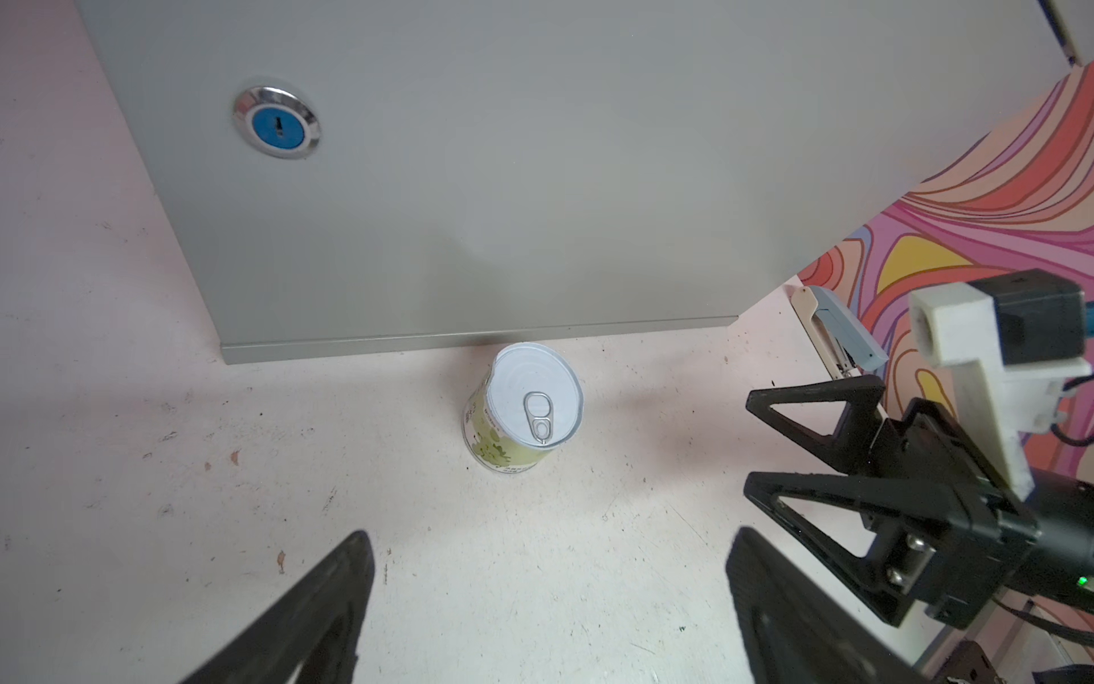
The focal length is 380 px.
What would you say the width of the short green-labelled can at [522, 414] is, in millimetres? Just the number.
69
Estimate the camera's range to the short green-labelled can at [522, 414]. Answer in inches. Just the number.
10.0
